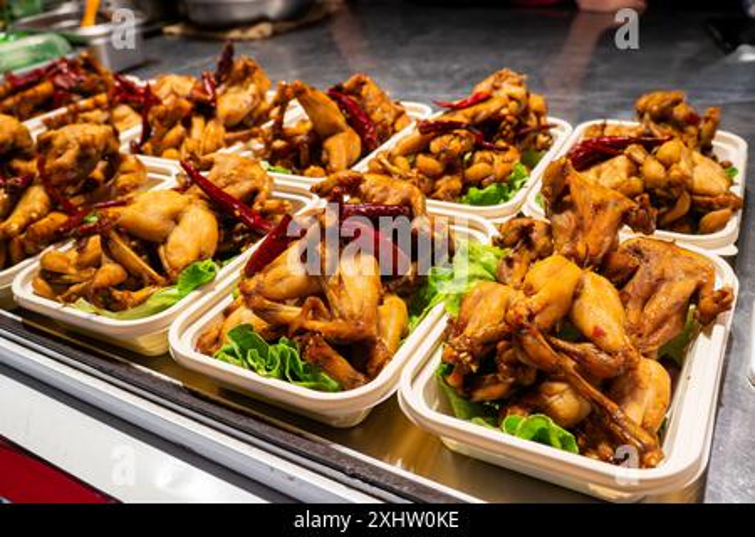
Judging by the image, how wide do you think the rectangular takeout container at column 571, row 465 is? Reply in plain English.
The span of the rectangular takeout container at column 571, row 465 from edge to edge is 13.0 centimeters.
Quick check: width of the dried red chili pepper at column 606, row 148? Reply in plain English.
For the dried red chili pepper at column 606, row 148, the width is 1.5 centimeters.
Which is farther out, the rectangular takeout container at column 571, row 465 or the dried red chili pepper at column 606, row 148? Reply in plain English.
Depth comparison of the rectangular takeout container at column 571, row 465 and the dried red chili pepper at column 606, row 148: the farther is the dried red chili pepper.
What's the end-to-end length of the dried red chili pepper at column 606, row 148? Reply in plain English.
End to end, the dried red chili pepper at column 606, row 148 spans about 7.0 centimeters.
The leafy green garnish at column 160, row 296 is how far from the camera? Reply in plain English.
In camera coordinates, the leafy green garnish at column 160, row 296 has a depth of 60.2 centimeters.
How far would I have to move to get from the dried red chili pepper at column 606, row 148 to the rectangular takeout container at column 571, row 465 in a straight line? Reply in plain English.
As the crow flies, the dried red chili pepper at column 606, row 148 to the rectangular takeout container at column 571, row 465 is 28.6 centimeters.
